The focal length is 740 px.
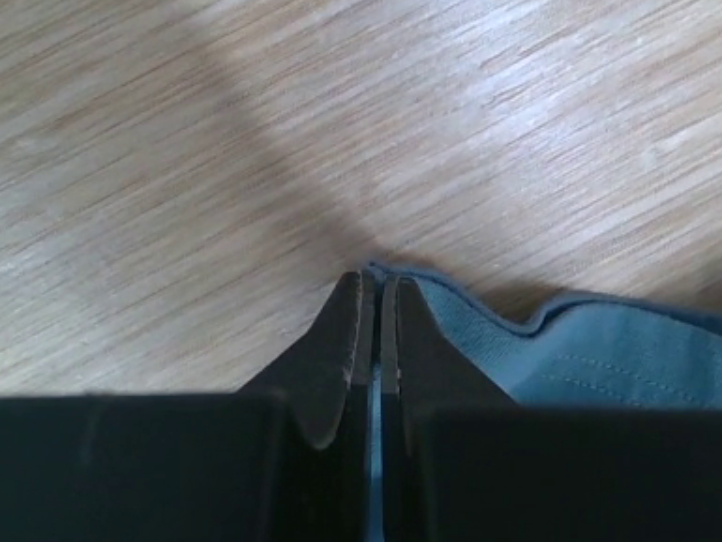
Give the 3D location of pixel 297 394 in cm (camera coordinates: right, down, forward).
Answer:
(-0.7, 1.4, 8.8)

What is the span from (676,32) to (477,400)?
0.333 feet

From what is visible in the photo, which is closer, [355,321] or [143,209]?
[355,321]

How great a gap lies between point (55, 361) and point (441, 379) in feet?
0.322

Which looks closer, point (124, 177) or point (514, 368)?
point (124, 177)

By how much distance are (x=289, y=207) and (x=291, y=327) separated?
1.11 inches

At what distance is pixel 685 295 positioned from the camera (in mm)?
176

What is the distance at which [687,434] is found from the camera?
0.034 meters

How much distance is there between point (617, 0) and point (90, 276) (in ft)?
0.390

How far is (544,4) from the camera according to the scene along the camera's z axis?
5.44 inches

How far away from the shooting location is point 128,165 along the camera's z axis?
14.1cm

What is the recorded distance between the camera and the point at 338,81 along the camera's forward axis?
5.48 inches

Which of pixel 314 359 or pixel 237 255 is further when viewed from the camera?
pixel 237 255

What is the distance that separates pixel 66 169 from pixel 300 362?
2.74 inches

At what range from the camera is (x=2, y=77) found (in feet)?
0.426

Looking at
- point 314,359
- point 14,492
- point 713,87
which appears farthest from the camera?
point 713,87

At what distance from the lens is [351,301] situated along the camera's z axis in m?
0.127

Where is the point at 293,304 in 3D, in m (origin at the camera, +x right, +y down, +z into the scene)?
(-0.014, 0.007, 0.160)

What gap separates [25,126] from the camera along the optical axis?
134 millimetres

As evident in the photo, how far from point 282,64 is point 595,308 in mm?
90

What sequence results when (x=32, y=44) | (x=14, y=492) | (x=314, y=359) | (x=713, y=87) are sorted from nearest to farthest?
1. (x=14, y=492)
2. (x=314, y=359)
3. (x=32, y=44)
4. (x=713, y=87)

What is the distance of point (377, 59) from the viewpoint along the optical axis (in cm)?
13.8

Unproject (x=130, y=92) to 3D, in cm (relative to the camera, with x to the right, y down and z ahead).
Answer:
(-4.2, -3.3, 13.4)
